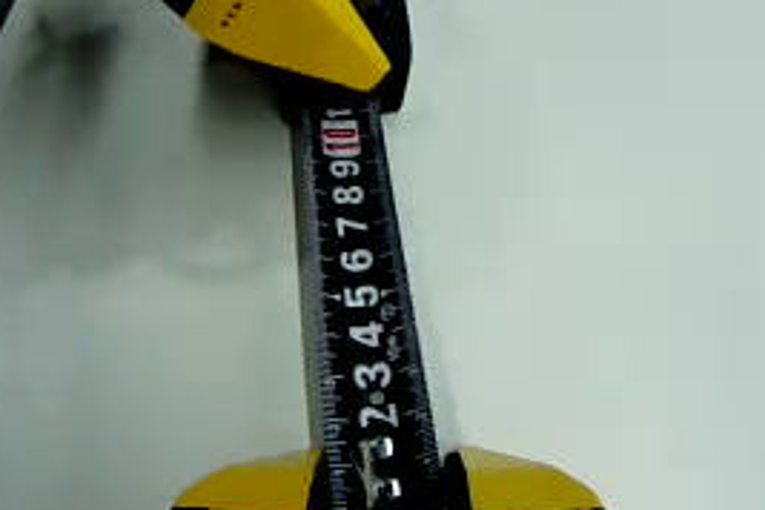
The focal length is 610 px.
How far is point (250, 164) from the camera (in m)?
0.179
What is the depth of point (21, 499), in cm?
11.9
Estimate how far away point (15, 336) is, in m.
0.147
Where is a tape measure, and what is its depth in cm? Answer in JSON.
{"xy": [368, 393], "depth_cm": 12.1}
